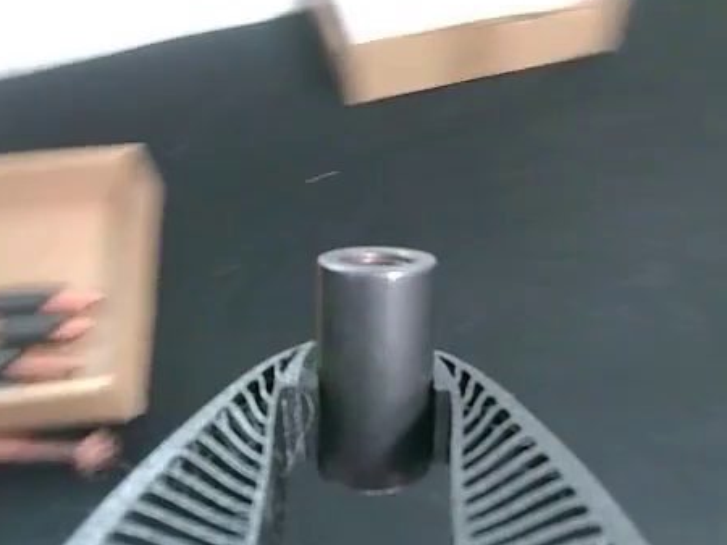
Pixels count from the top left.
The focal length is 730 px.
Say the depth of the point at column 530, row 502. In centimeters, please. 9.4 cm.
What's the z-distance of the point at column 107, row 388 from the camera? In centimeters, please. 36.1 cm.
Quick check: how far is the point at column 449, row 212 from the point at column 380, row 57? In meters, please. 0.123 m.
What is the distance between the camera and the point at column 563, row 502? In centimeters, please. 9.3 cm.
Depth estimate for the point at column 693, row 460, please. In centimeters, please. 34.8 cm.
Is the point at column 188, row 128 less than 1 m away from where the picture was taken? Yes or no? Yes.
